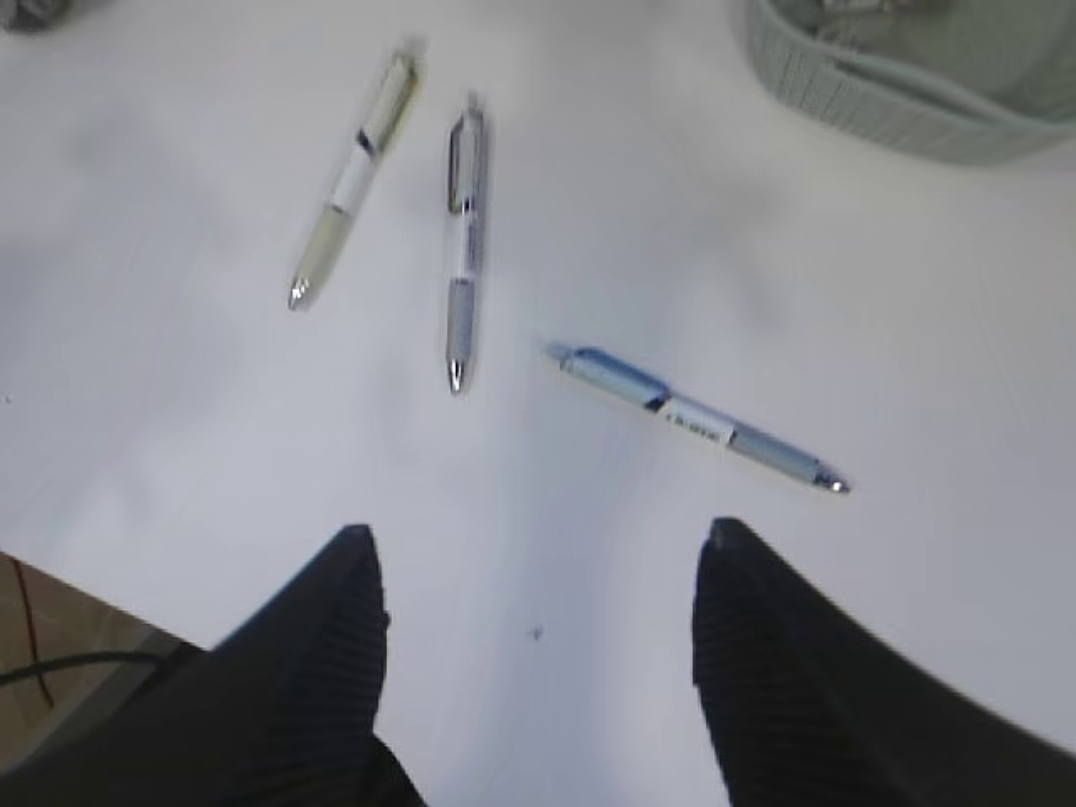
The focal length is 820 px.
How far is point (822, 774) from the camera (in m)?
0.07
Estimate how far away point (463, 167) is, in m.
0.39
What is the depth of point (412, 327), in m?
0.40
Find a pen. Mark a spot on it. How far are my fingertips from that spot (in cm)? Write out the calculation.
Where the fingertips would meet: pixel (533, 544), depth ≈ 12.1 cm
Pen: pixel (592, 365), depth ≈ 37.6 cm
Forward = object depth - fingertip depth = 37.6 - 12.1 = 25.5 cm
Right of the fingertips ≈ 2.5 cm
Down from the fingertips ≈ -2.8 cm
Total distance = sqrt(forward^2 + right^2 + down^2) = sqrt(25.5^2 + 2.5^2 + (-2.8)^2) = 25.8 cm
